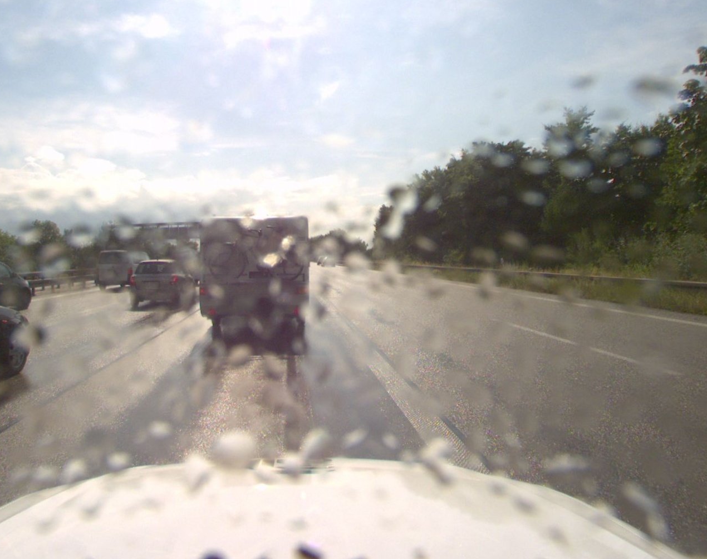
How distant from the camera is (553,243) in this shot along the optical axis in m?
30.0

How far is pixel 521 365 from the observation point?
7748mm

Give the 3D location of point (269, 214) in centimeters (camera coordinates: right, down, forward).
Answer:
(-176, -129, 1078)

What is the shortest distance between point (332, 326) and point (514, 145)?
28.0 meters

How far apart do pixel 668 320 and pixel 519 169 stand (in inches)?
958

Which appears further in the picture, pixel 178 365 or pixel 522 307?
pixel 522 307

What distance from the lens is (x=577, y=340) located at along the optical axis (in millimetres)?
10004

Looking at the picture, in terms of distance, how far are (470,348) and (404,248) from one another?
5979 centimetres

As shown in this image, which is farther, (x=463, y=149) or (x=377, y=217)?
(x=377, y=217)

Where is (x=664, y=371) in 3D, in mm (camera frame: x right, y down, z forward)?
(3816, 1117, 7449)

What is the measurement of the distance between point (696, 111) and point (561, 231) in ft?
41.9

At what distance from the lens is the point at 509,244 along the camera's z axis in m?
36.4

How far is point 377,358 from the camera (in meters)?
8.07

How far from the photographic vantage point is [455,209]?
144 ft

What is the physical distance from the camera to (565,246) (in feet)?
98.3

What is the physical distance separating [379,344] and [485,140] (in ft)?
103

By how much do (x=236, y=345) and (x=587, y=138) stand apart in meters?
29.4

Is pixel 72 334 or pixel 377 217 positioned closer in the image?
pixel 72 334

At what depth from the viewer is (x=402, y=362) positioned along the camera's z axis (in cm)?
783

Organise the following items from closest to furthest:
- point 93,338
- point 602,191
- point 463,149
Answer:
1. point 93,338
2. point 602,191
3. point 463,149

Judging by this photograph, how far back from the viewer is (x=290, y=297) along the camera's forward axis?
10.3m

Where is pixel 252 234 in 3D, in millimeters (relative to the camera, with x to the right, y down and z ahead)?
(-1967, -833, 10039)

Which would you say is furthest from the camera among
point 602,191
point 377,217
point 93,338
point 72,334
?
point 377,217
